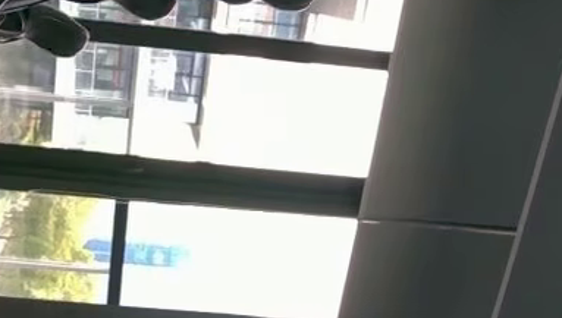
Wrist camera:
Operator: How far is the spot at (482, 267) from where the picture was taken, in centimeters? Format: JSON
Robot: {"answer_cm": 239.4}
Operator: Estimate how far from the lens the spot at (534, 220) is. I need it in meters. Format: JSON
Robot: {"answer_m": 2.290}
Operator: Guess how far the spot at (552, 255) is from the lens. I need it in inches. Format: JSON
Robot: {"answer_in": 91.9}
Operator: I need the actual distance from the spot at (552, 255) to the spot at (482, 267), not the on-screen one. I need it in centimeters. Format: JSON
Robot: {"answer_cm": 22.1}
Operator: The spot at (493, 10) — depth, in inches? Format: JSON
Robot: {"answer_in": 84.6}
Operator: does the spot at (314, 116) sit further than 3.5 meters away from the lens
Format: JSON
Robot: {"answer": false}
